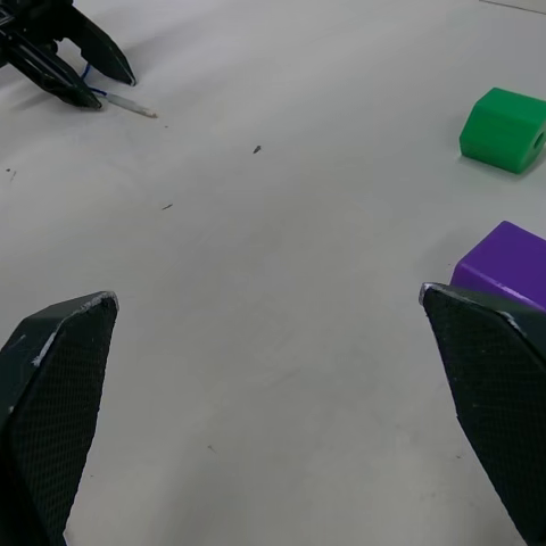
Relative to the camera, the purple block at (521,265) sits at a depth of 13.9cm.
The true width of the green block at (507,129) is 3.5cm.
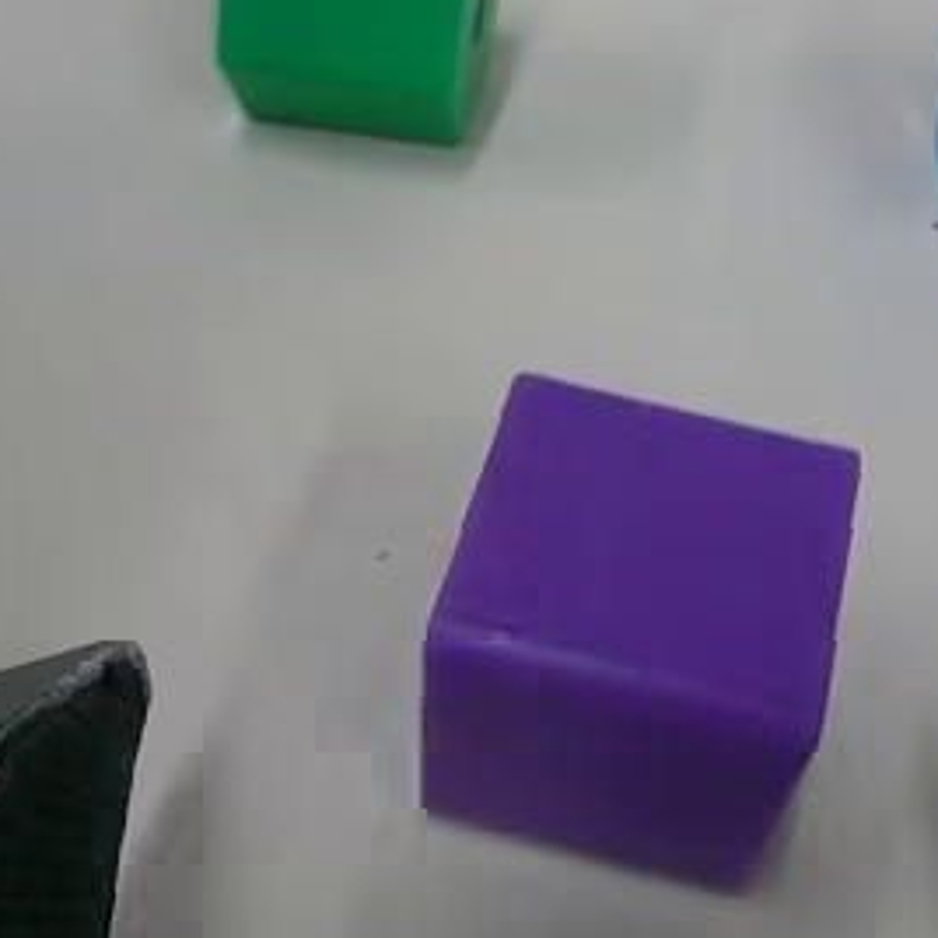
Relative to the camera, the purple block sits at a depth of 9.8cm.
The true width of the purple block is 2.8cm.
